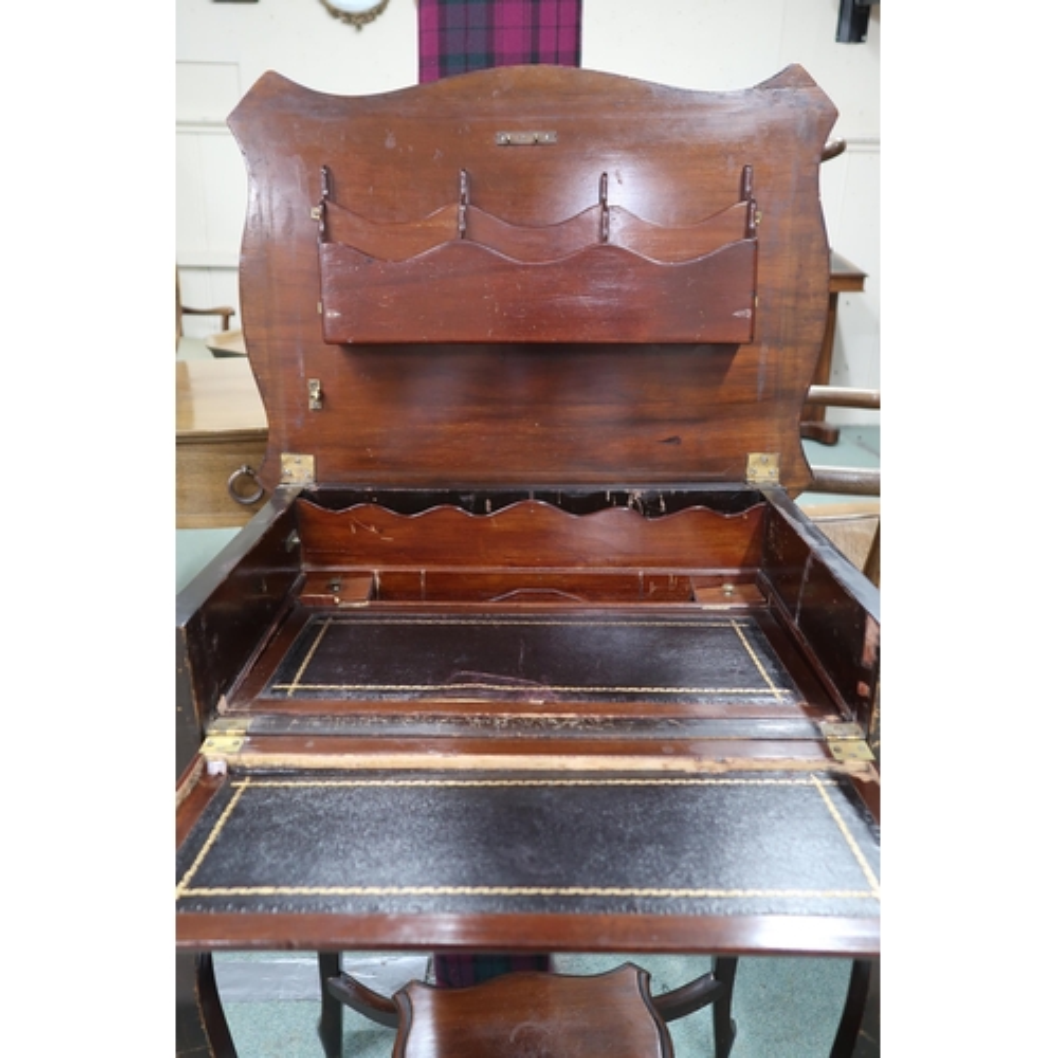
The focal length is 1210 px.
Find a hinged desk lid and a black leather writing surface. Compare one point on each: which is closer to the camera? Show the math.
Hinged desk lid: at (536, 278), depth ≈ 113.8 cm
Black leather writing surface: at (532, 847), depth ≈ 84.2 cm
Comparison: 84.2 < 113.8
Closer to the camera: black leather writing surface
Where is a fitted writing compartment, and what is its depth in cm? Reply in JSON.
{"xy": [538, 276], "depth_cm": 113.8}
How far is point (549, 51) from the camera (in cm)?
133.9
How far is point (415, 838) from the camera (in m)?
0.85
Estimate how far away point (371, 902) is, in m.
0.80
